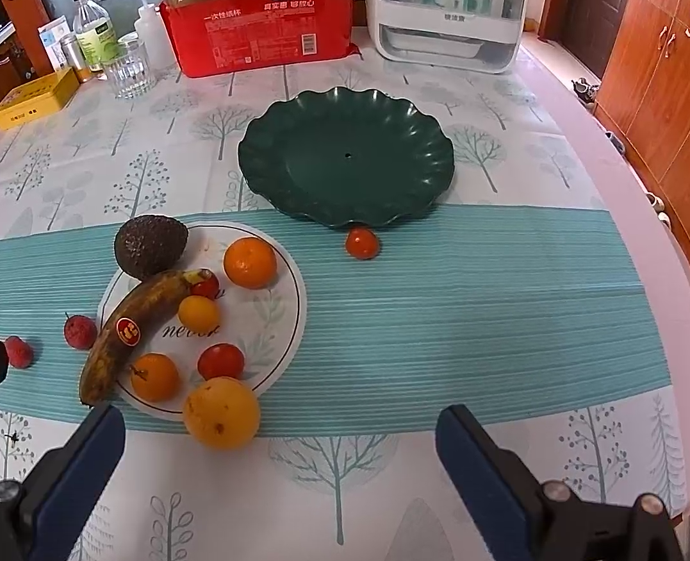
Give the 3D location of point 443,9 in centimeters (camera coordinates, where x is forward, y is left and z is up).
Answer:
(47.6, -16.7, 40.5)

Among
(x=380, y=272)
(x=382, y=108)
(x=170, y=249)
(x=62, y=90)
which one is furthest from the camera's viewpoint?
(x=62, y=90)

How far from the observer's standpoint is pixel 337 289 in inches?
13.77

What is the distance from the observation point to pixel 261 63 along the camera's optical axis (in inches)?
21.91

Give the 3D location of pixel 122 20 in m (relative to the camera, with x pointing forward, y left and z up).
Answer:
(0.543, 0.402, 0.515)

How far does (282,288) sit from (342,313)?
59mm

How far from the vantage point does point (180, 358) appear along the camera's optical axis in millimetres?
308

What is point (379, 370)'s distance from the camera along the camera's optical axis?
0.31 metres

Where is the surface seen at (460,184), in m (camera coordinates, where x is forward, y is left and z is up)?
(0.426, -0.134, 0.109)

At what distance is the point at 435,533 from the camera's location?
24.3 cm

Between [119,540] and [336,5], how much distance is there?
2.300 feet

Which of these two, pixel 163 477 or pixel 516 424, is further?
pixel 516 424

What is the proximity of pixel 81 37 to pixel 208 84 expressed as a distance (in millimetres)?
297

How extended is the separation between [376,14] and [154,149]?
0.39 metres

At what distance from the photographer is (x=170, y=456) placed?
26.3 cm

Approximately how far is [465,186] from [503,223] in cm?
6.2

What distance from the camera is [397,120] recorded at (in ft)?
1.52

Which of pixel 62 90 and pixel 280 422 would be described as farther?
pixel 62 90

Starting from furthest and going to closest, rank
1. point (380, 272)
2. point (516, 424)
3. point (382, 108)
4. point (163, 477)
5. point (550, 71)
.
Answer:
point (550, 71)
point (382, 108)
point (380, 272)
point (516, 424)
point (163, 477)

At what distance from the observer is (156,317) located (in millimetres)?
308

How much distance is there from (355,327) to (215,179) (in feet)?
0.78

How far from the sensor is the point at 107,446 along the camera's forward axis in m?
0.09
